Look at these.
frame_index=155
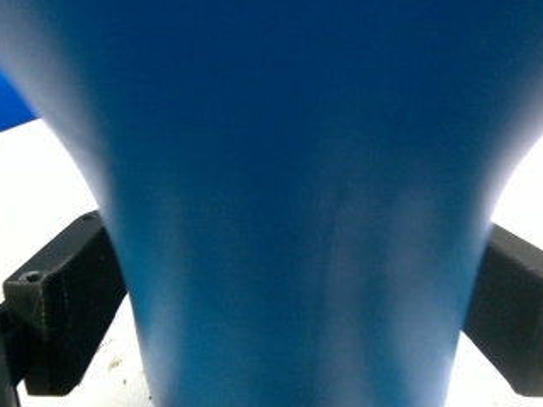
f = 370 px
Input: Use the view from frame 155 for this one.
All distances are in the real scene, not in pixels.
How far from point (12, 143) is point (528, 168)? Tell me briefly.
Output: ~37.4 cm
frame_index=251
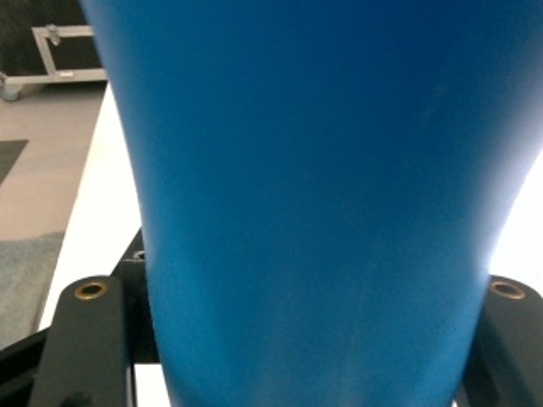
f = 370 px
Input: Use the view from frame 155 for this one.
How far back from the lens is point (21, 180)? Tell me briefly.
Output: Maybe 24.4 cm.
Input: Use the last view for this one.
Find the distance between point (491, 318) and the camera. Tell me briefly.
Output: Its depth is about 7.3 cm.
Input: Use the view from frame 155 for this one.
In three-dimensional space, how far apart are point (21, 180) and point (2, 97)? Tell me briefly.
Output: 10.4 cm
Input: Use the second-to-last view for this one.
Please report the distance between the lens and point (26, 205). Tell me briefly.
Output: That's 22.1 cm.
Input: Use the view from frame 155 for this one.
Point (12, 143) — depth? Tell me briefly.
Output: About 28.7 cm from the camera.
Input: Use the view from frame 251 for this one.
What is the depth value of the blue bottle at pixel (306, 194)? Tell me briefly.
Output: That's 4.6 cm.
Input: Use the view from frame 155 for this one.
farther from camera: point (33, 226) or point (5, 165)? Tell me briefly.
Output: It would be point (5, 165).
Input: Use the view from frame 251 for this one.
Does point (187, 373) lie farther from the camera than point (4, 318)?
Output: Nope
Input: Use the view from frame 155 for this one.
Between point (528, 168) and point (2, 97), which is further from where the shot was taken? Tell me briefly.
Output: Point (2, 97).
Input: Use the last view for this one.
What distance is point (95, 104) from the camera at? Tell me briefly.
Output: Close to 175.3 cm.
